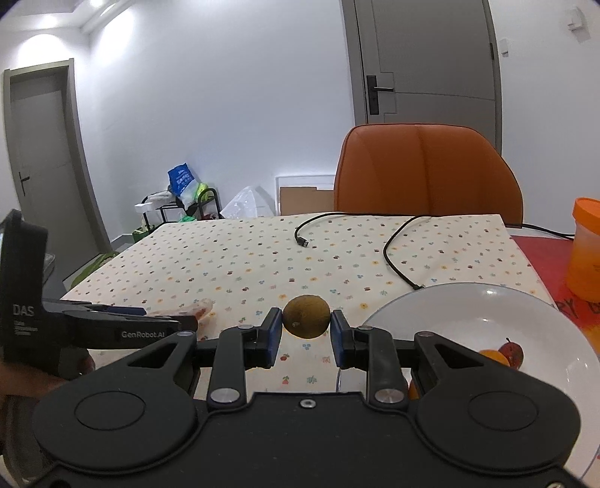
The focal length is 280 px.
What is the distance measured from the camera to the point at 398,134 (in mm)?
582

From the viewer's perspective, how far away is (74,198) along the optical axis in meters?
1.949

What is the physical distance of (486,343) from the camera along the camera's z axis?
194 millimetres

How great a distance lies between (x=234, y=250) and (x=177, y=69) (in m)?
1.889

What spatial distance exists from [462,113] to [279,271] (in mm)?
1526

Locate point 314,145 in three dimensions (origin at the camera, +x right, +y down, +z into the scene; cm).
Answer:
(3.9, -62.2, 162.6)

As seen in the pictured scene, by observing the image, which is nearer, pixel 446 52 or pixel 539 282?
pixel 539 282

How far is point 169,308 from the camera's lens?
0.306 m

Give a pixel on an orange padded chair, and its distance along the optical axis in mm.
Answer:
(428,173), 596 mm

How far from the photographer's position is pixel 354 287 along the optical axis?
307 millimetres

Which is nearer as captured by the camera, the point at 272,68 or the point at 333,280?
the point at 333,280

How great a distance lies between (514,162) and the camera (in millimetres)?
1154

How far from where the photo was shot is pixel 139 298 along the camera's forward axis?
12.85 inches

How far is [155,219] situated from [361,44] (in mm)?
1962

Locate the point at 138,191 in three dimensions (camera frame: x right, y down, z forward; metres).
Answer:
(-1.500, -0.501, 2.120)

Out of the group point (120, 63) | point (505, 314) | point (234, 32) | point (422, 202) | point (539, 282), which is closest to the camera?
point (505, 314)

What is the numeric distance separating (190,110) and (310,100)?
2.831 feet

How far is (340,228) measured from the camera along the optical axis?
0.450m
